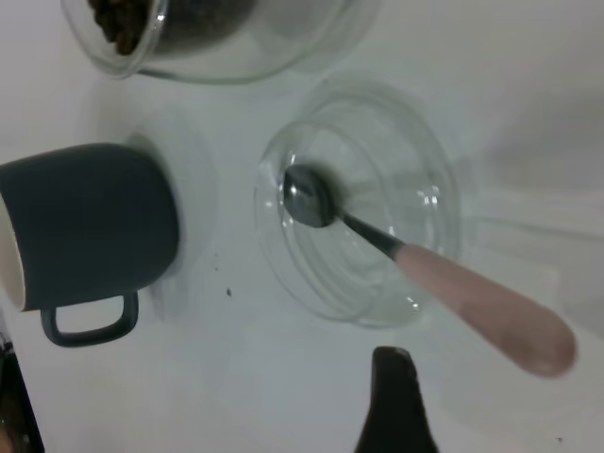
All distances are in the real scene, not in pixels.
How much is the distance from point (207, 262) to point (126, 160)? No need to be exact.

76 mm.

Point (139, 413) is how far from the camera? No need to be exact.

481 mm.

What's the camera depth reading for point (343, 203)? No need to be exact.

228 mm.

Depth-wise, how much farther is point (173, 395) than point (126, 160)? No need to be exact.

79 mm.

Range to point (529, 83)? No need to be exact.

160 mm.

